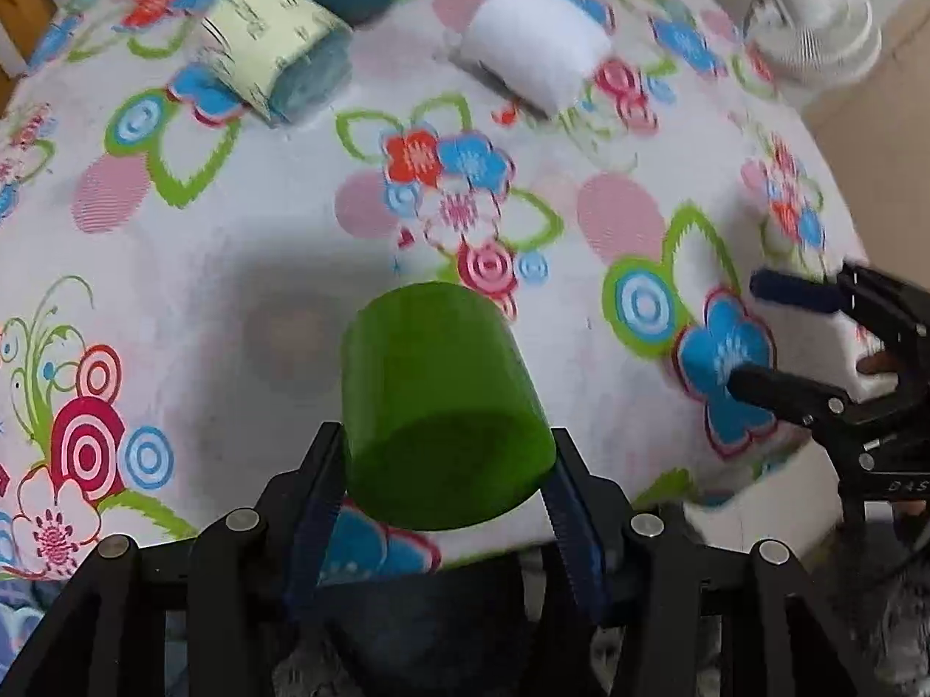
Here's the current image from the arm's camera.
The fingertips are 5.7 cm off the table.
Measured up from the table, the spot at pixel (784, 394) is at 6.8 cm.
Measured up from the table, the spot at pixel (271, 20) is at 6.1 cm.
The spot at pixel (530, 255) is 0.0 cm above the table.
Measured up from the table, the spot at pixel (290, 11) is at 6.2 cm.
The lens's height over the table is 19.1 cm.
